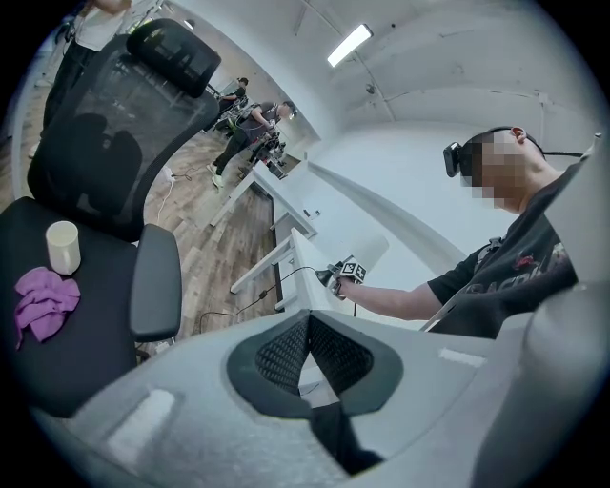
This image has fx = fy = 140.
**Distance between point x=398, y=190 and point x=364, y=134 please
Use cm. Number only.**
200.8

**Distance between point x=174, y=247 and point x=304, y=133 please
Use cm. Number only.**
497.3

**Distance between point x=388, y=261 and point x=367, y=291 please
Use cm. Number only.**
65.9

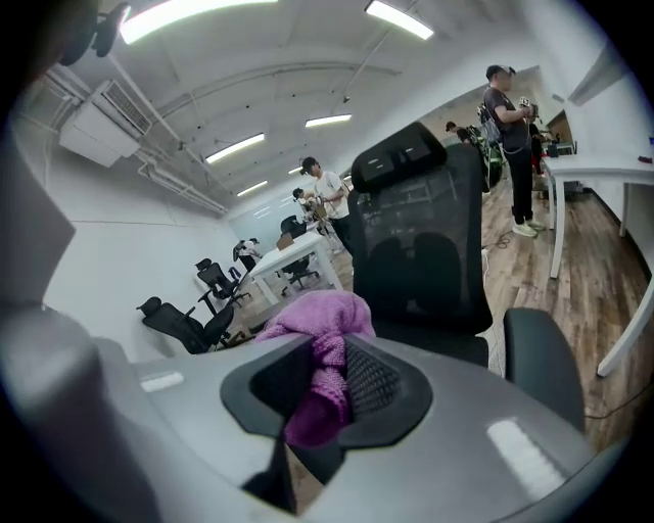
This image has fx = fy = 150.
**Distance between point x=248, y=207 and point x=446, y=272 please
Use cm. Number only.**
618.2

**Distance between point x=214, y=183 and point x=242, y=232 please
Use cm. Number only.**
195.4

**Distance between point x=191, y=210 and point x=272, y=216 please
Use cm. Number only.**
257.5

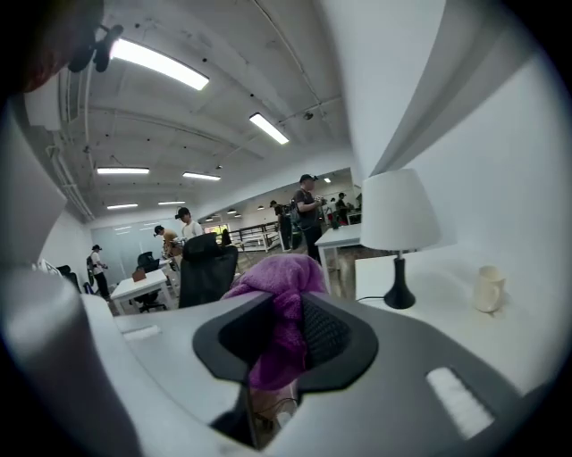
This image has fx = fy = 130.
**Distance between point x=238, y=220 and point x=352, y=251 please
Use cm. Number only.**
433.2

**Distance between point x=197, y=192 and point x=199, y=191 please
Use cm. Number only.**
12.4

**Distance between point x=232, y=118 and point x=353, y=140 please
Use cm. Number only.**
265.4

